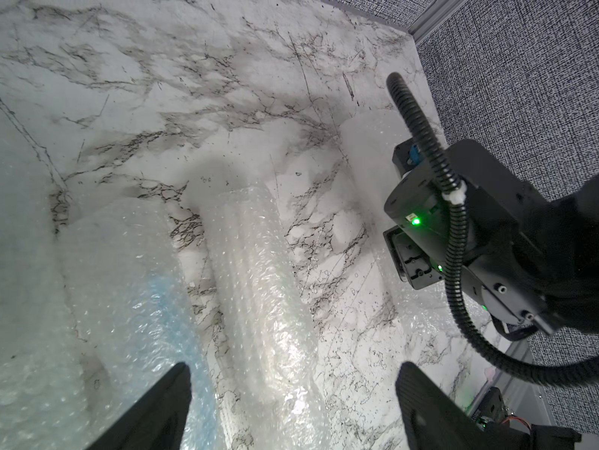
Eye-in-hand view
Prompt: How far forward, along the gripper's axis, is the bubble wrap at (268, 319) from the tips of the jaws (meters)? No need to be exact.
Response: Estimated 0.09 m.

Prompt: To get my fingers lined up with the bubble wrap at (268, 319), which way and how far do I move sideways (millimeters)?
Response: Close to 17 mm to the left.

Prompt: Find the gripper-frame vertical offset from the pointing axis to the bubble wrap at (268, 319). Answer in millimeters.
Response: Go 63 mm down.

